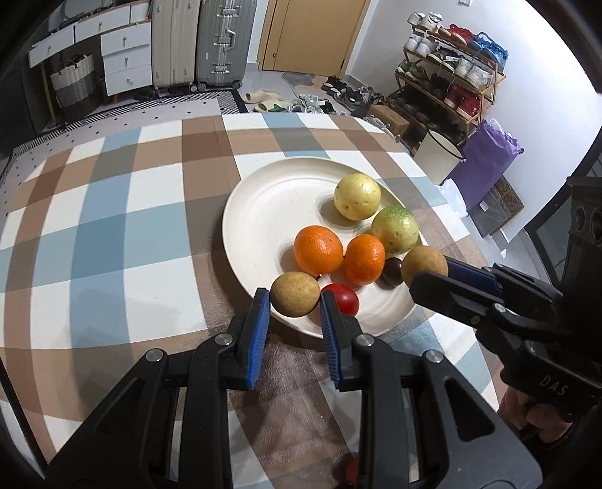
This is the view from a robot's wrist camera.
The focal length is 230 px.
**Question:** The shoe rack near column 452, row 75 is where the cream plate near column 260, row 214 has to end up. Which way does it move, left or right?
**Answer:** Right.

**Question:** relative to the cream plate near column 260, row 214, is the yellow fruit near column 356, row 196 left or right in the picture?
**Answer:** Right.

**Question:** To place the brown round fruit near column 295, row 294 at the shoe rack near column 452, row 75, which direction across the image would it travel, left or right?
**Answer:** Right.

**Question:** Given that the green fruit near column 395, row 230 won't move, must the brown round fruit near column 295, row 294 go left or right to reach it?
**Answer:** Right.

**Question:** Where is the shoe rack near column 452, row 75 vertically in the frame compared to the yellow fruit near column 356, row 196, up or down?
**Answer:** Up.

